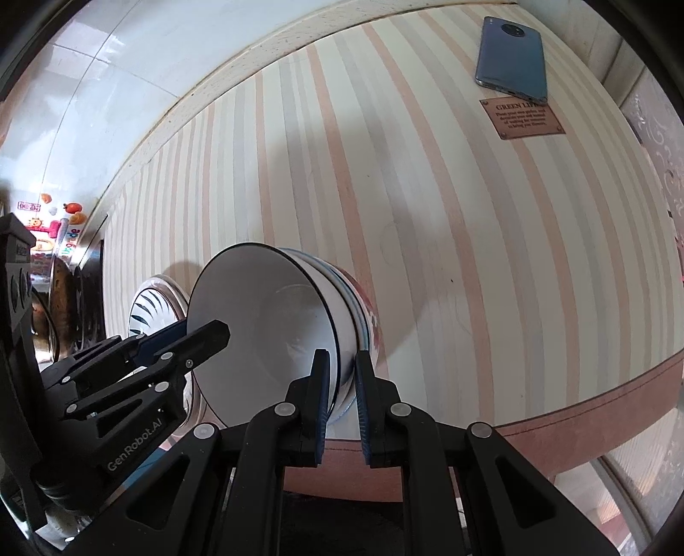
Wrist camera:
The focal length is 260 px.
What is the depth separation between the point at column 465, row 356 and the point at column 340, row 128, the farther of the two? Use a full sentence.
From the camera, the point at column 340, row 128 is more distant than the point at column 465, row 356 by 42 millimetres.
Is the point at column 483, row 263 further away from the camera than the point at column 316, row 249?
nope
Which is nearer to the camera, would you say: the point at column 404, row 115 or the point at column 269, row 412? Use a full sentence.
From the camera's viewpoint, the closer of the point at column 404, row 115 and the point at column 269, row 412 is the point at column 269, row 412.
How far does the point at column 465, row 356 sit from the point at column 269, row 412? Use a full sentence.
The segment joining the point at column 269, row 412 and the point at column 465, row 356 has a length of 157 millimetres.
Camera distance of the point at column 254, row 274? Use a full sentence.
The point at column 254, row 274 has a depth from the camera of 159 millimetres.
